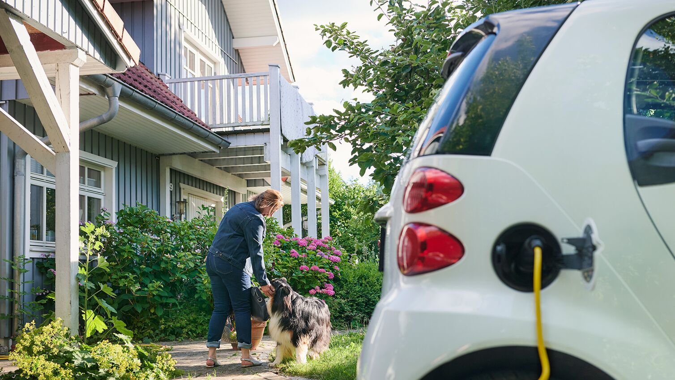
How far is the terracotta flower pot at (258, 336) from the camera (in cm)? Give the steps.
Edge pixels: (254, 319), (254, 350)
Real size ≈ 31.8 cm
Size in the image = 350 - 319 = 31 px
Focal length ≈ 620 px
Distance from the camera = focal length · real size / size in the image = 620 · 31.8 / 31 = 636.0 cm
